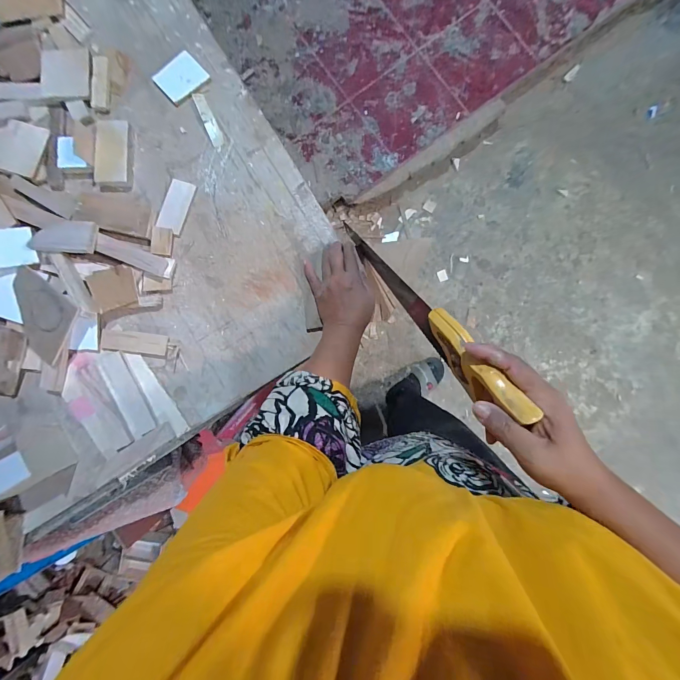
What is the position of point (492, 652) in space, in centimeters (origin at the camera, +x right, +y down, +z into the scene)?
(7.0, 14.3, 14.8)

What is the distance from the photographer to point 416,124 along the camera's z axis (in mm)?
1093

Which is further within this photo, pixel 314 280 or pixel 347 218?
pixel 347 218

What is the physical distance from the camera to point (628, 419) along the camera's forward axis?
1162 mm

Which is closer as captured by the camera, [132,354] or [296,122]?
[132,354]

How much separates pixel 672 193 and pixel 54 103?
5.816ft

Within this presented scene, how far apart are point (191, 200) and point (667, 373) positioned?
5.204ft

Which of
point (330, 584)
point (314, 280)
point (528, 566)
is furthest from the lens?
point (314, 280)

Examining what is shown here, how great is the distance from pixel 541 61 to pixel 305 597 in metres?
1.576

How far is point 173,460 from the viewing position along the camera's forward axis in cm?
59.9

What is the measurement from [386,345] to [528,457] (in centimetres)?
96.6

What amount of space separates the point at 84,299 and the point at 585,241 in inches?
59.18

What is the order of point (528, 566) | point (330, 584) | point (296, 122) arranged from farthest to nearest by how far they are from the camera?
point (296, 122)
point (528, 566)
point (330, 584)

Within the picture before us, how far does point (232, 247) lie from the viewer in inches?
20.80

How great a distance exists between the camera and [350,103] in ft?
3.634

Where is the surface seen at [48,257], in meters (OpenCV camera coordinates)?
(-0.451, -0.127, 0.501)

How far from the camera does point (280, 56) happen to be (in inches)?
44.36

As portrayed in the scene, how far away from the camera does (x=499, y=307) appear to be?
1.192 m

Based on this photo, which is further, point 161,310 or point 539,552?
point 161,310

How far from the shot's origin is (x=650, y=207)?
1.168m

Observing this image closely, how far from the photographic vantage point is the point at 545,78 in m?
1.140

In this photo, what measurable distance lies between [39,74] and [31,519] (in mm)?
708

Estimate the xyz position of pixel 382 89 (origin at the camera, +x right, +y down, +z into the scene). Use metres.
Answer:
(0.144, -0.850, 1.099)
